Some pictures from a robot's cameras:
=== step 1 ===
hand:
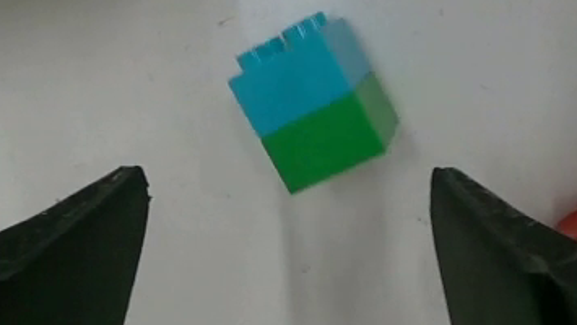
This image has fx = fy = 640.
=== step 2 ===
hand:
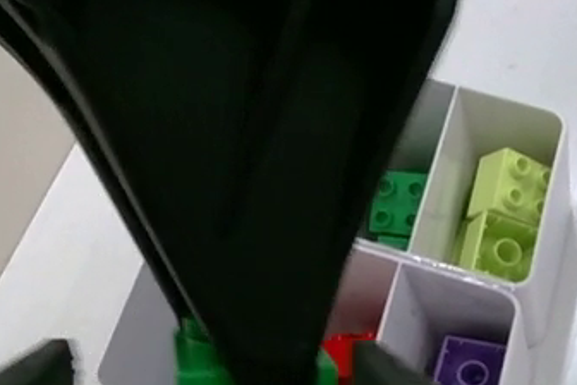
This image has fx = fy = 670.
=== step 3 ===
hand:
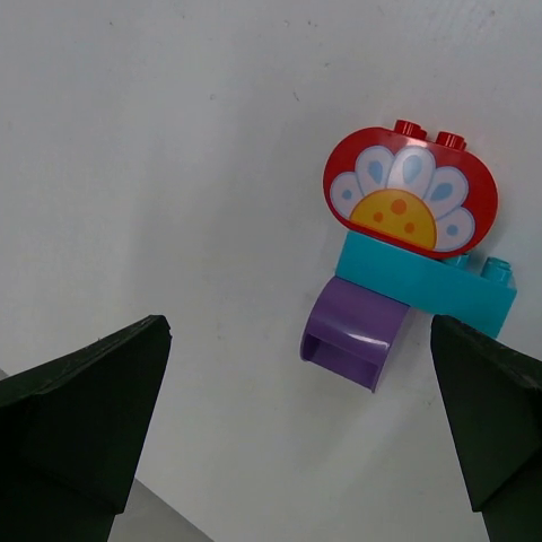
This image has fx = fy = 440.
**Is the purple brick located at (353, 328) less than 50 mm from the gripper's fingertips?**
yes

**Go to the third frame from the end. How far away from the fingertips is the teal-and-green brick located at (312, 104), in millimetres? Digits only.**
34

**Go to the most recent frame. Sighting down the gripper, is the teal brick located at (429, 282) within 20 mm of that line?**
no

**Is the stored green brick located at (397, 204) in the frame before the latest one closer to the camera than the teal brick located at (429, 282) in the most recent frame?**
no

